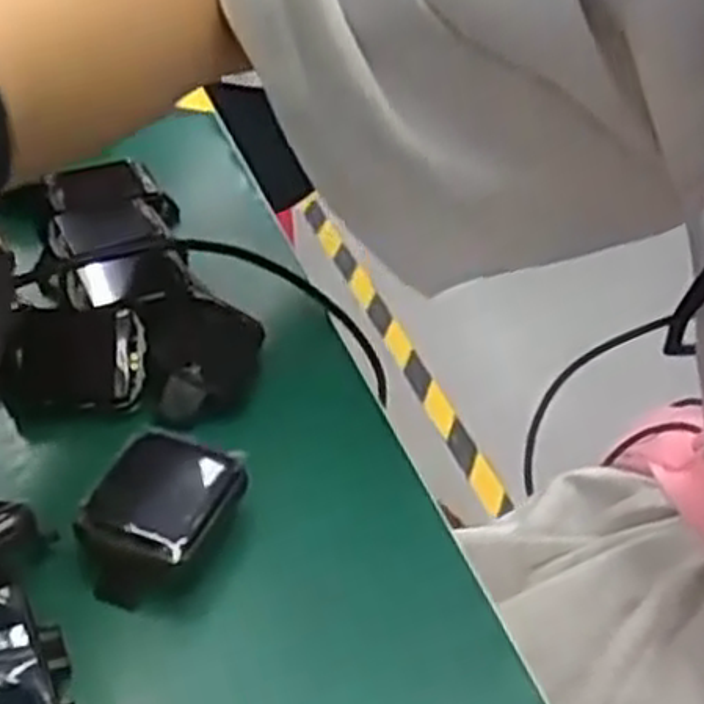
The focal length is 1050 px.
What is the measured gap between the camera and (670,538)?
43.1 centimetres

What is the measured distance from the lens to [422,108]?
0.320m

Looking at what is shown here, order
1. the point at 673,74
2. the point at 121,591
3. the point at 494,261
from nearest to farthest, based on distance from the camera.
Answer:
1. the point at 121,591
2. the point at 673,74
3. the point at 494,261

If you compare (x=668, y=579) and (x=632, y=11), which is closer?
(x=632, y=11)

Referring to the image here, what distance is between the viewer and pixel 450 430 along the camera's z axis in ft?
4.930

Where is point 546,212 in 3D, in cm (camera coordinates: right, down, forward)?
(6.4, -4.6, 36.0)

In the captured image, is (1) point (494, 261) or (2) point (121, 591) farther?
(1) point (494, 261)

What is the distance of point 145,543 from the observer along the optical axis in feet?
0.863

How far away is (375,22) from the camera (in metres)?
0.305

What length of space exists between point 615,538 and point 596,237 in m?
0.134

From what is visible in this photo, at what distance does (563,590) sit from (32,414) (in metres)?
0.229

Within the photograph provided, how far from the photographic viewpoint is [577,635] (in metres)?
0.418

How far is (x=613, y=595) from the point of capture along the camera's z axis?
1.387 feet

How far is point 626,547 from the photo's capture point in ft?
1.423

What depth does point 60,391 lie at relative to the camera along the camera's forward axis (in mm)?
323

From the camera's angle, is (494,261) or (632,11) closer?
(632,11)

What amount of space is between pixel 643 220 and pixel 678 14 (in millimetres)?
108

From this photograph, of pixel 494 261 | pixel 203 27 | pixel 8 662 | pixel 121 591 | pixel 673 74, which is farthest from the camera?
pixel 494 261

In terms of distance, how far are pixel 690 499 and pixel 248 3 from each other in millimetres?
273

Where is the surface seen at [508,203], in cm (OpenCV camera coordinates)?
(5.0, -4.7, 34.8)

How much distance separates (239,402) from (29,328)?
0.230 feet

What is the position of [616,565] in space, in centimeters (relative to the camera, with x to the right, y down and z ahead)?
(10.8, 8.7, 42.9)

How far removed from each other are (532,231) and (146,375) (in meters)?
0.140
